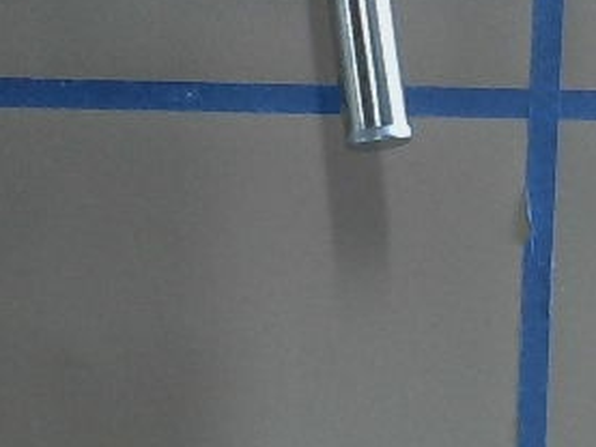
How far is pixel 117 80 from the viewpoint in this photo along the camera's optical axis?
33.3 centimetres

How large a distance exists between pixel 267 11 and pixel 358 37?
62mm

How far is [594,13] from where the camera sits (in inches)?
13.07

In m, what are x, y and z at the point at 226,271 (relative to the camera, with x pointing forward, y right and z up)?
(0.335, -0.024, -0.016)

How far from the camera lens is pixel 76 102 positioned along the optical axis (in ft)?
1.093

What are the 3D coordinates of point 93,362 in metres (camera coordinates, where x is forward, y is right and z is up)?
(0.335, -0.069, -0.047)

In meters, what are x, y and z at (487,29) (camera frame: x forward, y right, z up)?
(0.332, 0.063, 0.064)

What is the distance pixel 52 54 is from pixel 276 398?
5.44 inches

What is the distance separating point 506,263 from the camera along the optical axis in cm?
33.4

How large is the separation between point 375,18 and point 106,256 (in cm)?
12.3

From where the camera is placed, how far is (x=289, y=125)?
13.13 inches

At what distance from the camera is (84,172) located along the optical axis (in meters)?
0.334

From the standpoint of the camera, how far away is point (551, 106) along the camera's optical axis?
13.10 inches

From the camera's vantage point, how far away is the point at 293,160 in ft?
1.095

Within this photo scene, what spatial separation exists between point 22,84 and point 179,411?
122 millimetres

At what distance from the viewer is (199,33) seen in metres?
0.333

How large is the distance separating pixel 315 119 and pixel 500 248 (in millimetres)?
75

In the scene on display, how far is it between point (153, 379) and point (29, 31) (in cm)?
12.5
